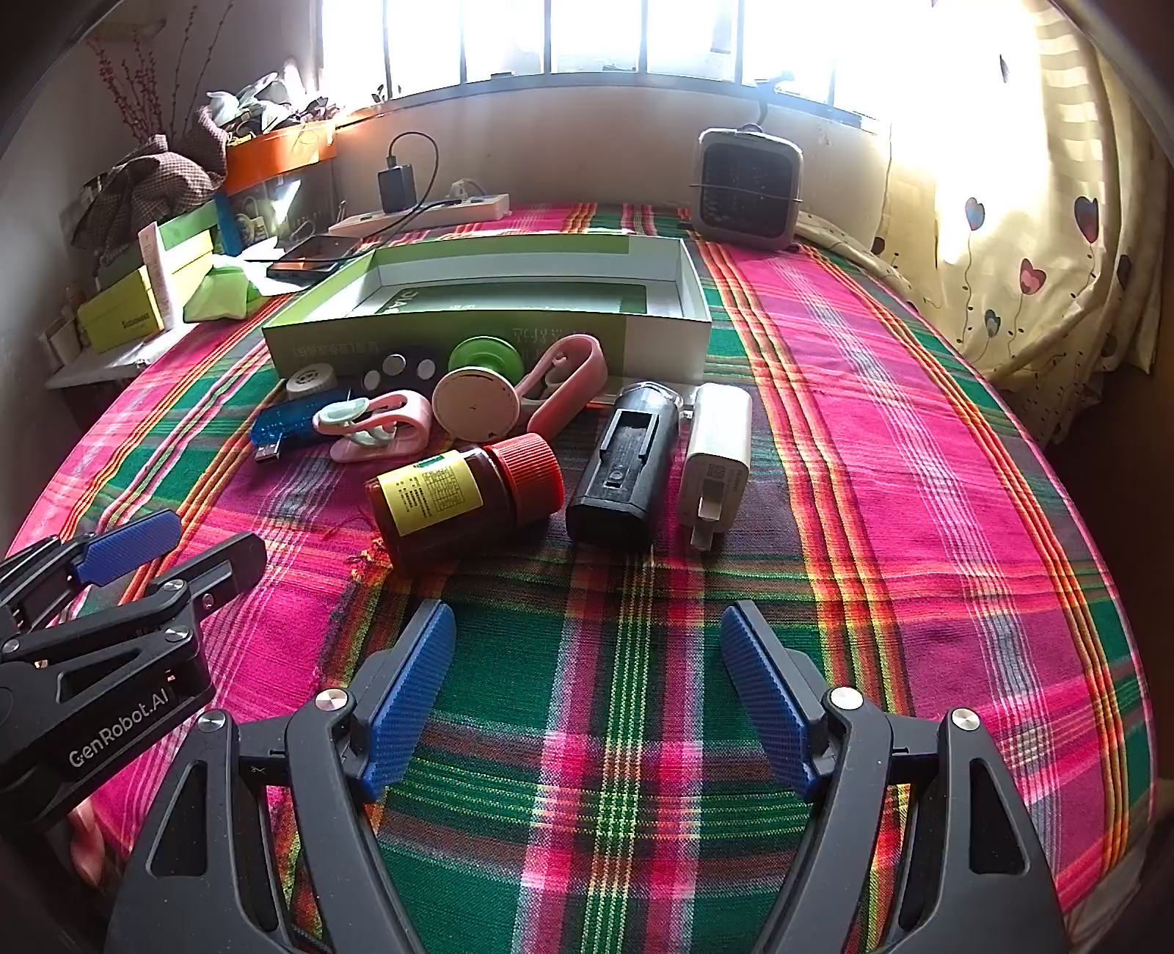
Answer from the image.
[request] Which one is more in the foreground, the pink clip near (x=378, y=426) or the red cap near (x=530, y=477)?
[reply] The red cap is in front.
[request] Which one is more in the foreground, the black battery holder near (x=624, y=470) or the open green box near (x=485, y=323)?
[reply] The black battery holder is in front.
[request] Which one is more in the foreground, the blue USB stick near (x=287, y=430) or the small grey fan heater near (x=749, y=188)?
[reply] The blue USB stick is in front.
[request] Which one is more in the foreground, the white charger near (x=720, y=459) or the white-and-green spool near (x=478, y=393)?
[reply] The white charger is in front.
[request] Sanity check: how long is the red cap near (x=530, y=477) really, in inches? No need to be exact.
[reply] It measures roughly 1 in.
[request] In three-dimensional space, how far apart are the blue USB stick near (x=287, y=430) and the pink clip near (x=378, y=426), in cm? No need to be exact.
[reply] My estimate is 6 cm.
